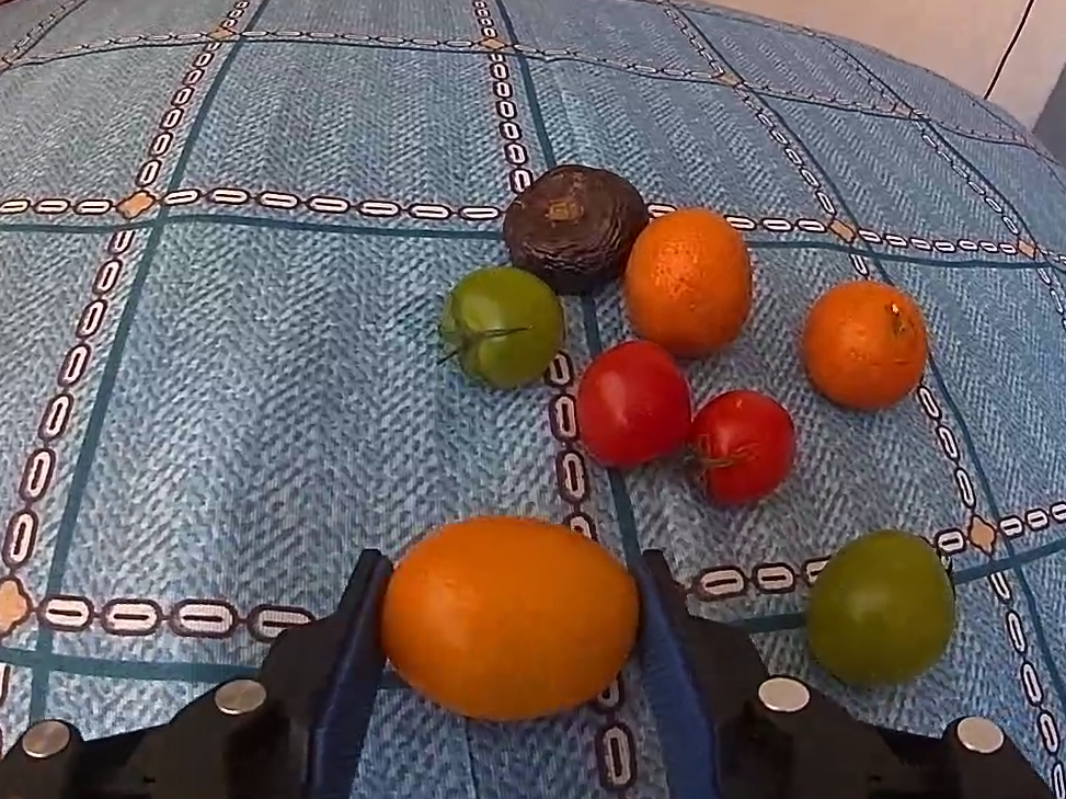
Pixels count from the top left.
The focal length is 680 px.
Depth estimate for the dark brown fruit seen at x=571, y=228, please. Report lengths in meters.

around 0.182 m

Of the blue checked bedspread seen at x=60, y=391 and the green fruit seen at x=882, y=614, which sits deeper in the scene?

the blue checked bedspread

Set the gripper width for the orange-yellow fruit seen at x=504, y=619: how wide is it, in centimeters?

around 4.2 cm

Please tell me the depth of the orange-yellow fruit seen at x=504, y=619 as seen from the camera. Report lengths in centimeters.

around 10.0 cm

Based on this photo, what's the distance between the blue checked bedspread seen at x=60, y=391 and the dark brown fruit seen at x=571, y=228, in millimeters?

around 142 mm

